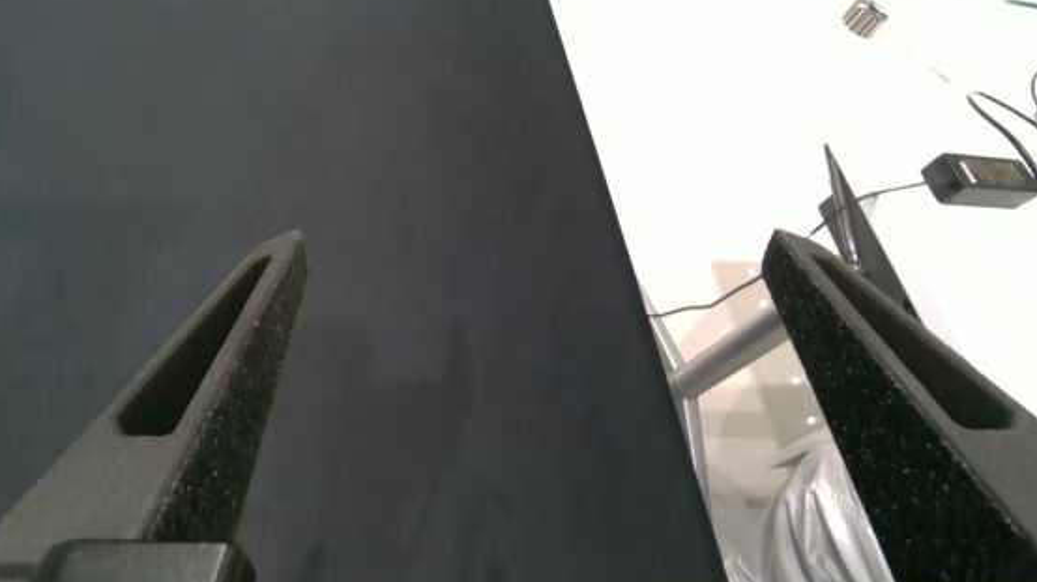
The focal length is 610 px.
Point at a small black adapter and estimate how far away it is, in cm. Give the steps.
Position in the image: (972, 180)
Edge pixels: (979, 206), (983, 158)
Span in pixels = √((983 − 979)² + (206 − 158)²) = 48 px
Actual span ≈ 5.4 cm
Distance = focal length × actual span ÷ span in pixels = 610 × 5.4 ÷ 48 = 68.6 cm
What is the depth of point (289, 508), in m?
0.335
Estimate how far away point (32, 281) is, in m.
0.362
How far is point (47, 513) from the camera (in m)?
0.067
